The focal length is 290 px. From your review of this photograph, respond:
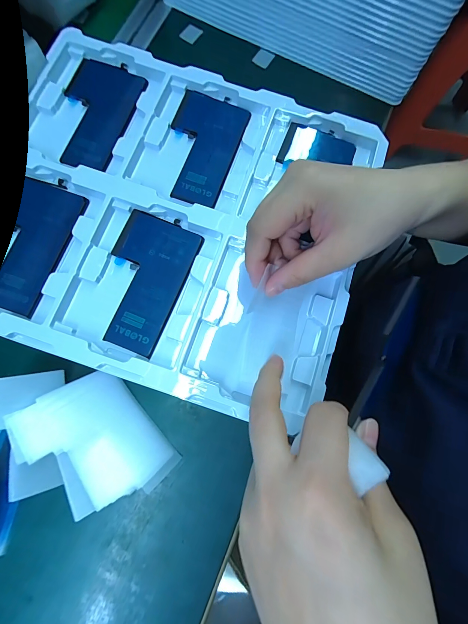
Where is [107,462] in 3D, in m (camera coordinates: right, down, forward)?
(-0.099, 0.119, 0.231)

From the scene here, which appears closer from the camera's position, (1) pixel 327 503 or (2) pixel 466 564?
(1) pixel 327 503

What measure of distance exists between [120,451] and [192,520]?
88 mm

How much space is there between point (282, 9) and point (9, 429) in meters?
0.485

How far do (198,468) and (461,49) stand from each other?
117.9 centimetres

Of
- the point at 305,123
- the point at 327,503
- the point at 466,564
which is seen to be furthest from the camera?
the point at 305,123

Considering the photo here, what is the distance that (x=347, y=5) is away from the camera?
296 millimetres

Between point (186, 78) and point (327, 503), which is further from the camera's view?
point (186, 78)

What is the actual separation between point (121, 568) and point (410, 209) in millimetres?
348

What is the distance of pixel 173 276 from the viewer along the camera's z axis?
0.780 feet

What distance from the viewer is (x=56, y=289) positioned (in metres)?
0.229

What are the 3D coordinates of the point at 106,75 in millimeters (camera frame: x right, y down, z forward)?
(-122, -227, 281)

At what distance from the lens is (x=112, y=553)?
0.240m

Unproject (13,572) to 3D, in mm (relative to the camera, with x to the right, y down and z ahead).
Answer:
(-177, 209, 236)

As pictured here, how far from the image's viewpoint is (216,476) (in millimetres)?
260

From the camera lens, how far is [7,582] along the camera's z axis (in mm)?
234

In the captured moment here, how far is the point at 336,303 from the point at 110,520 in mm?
262

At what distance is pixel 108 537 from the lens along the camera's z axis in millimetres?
244

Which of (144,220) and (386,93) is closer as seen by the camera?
(144,220)

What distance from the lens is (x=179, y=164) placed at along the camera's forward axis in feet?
0.860

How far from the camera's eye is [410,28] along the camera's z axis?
28.9cm

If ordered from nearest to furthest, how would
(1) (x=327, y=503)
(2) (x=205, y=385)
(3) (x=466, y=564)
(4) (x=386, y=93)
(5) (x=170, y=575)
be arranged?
(1) (x=327, y=503)
(3) (x=466, y=564)
(2) (x=205, y=385)
(5) (x=170, y=575)
(4) (x=386, y=93)

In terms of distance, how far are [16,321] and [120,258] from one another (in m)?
0.088
